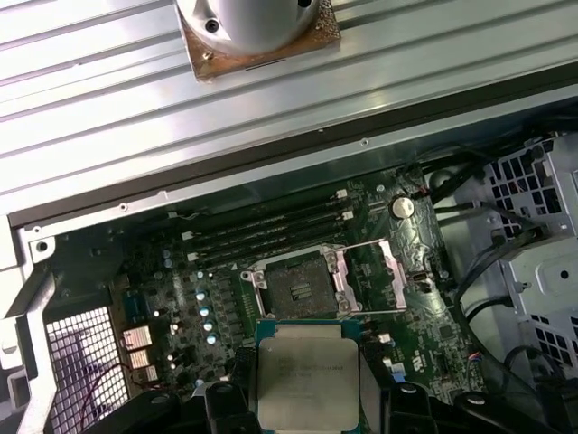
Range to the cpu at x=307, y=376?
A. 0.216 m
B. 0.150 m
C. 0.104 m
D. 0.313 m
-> B. 0.150 m
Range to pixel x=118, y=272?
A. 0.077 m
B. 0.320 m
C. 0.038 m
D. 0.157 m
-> B. 0.320 m
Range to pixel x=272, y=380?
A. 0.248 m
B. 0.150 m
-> B. 0.150 m
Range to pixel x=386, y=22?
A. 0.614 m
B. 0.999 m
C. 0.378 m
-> C. 0.378 m
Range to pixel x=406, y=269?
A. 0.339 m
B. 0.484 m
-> A. 0.339 m
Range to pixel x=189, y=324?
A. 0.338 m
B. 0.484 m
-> A. 0.338 m
